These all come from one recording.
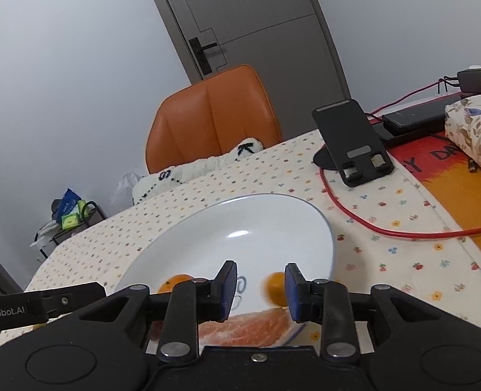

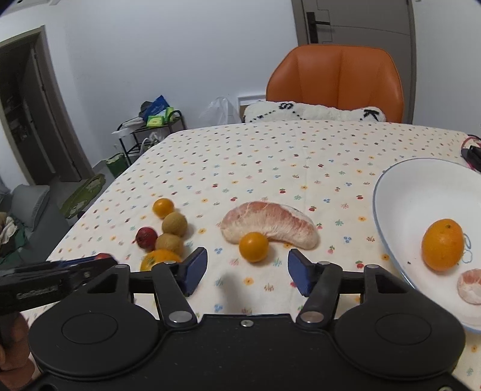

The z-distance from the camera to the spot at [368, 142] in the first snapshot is 30.6 cm.
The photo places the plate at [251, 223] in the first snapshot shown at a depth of 28.0 cm.
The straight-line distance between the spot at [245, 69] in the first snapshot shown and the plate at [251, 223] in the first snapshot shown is 56.9 cm.
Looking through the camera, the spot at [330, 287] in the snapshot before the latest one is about 9.1 cm away.
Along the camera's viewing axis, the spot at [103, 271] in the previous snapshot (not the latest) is 36.9 cm out.
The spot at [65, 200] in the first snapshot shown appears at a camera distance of 173.9 cm.
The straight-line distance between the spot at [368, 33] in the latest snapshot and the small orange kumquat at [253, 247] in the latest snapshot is 165.0 cm.
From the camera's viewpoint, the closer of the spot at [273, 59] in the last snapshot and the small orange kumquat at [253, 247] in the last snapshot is the small orange kumquat at [253, 247] in the last snapshot.
